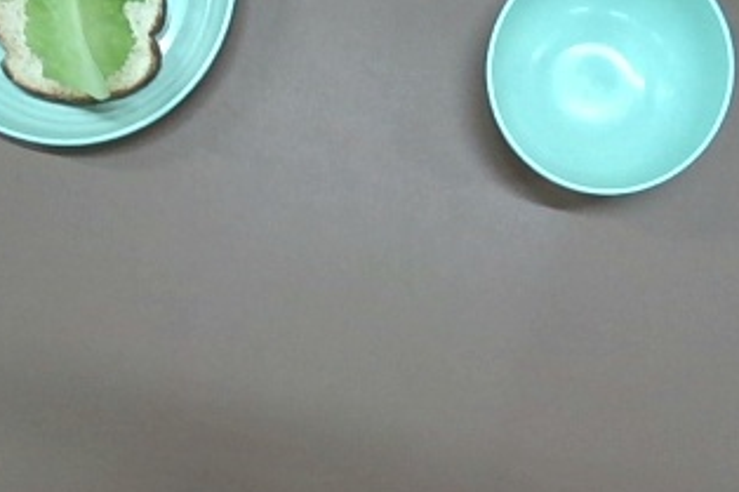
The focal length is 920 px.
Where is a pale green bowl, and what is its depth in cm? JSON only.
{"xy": [613, 52], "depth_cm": 52.8}
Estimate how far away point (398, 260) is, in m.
0.55
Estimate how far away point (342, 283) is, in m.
0.55
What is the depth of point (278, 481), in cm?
56.5
